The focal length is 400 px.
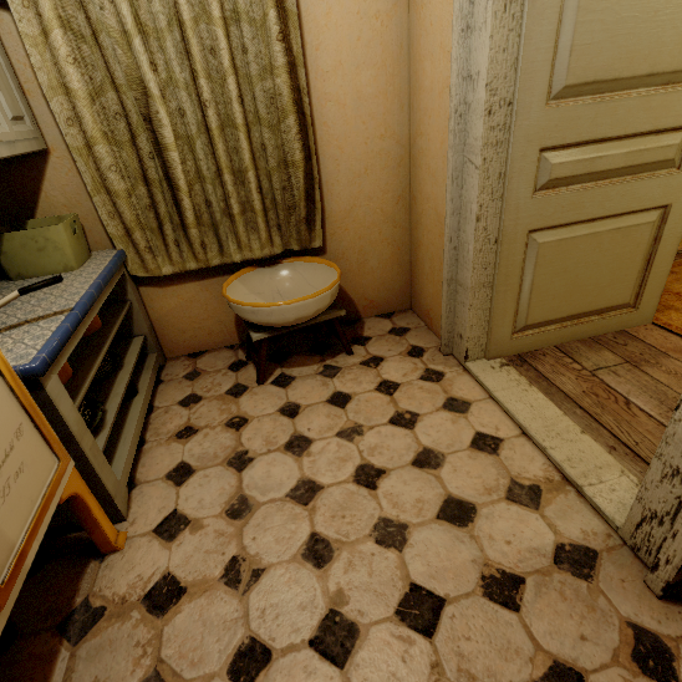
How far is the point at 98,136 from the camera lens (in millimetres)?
1994

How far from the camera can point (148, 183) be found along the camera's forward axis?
7.09 ft

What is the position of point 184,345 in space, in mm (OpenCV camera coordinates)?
(-1089, 30, 2754)

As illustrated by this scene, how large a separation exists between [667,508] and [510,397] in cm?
87

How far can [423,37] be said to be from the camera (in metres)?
2.04

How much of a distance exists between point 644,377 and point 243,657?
2.24m

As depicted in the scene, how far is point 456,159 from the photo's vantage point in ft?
6.22

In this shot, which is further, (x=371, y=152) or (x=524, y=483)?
(x=371, y=152)

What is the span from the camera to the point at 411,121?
238 centimetres

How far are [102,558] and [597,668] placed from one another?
1.70 metres

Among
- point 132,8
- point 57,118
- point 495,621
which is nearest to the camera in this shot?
point 495,621

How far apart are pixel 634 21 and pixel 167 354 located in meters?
2.97

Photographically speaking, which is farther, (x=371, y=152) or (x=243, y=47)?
(x=371, y=152)

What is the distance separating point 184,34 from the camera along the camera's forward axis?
187 cm

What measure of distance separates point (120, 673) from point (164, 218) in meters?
2.05

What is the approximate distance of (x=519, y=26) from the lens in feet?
5.11

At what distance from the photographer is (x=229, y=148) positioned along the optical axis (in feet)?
7.14

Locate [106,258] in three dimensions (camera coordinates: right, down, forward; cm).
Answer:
(-128, -45, 215)

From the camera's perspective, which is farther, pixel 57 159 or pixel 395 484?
pixel 57 159

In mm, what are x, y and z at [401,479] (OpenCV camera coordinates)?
(258, 596, 1711)

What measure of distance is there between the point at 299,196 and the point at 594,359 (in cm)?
194

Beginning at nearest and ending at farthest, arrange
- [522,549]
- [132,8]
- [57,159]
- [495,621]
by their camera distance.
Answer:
[495,621]
[522,549]
[132,8]
[57,159]

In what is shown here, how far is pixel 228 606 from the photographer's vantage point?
4.38ft
